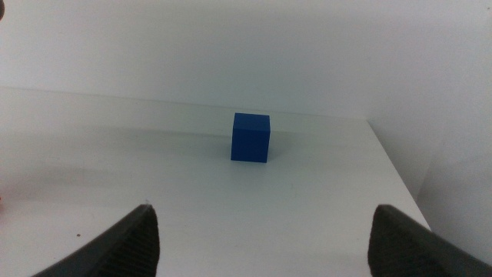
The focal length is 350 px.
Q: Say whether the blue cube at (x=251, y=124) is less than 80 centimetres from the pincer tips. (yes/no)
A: yes
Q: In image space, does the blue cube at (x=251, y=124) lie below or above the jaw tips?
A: above
